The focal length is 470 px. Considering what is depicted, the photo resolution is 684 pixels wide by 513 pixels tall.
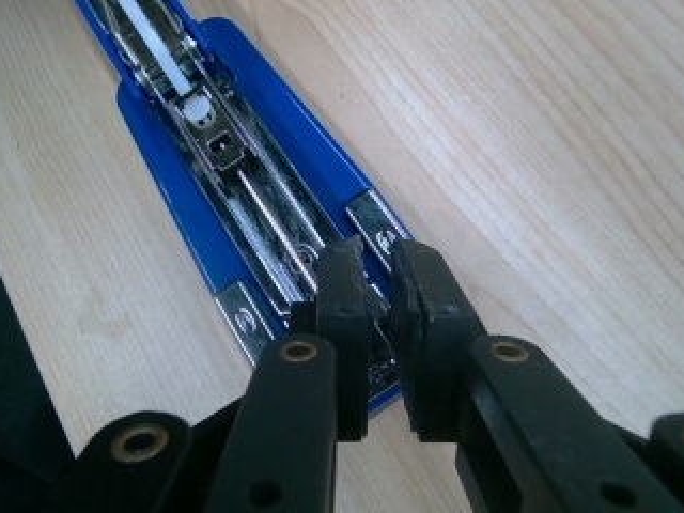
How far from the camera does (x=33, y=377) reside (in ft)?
0.708

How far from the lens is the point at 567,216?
133mm

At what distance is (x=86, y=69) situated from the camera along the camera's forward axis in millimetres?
171

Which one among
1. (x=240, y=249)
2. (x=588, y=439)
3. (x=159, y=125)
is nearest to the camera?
(x=588, y=439)

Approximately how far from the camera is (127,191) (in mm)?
157

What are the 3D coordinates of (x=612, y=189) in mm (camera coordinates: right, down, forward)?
(77, -19, 133)

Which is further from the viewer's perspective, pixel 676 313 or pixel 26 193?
pixel 26 193

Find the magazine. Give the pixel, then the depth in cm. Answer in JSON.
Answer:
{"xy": [240, 182], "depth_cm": 12.5}

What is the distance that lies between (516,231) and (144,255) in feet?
0.381

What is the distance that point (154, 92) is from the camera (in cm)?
12.8

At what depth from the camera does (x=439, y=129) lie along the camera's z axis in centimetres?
14.5

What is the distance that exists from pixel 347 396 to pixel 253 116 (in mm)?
86

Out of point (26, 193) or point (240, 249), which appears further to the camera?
point (26, 193)

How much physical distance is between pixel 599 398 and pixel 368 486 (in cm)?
6.6

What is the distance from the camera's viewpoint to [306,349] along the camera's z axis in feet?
0.226

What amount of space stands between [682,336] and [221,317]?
12.8 cm

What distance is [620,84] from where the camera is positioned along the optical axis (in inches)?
5.47

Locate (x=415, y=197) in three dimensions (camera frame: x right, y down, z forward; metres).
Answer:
(0.022, -0.018, 0.141)
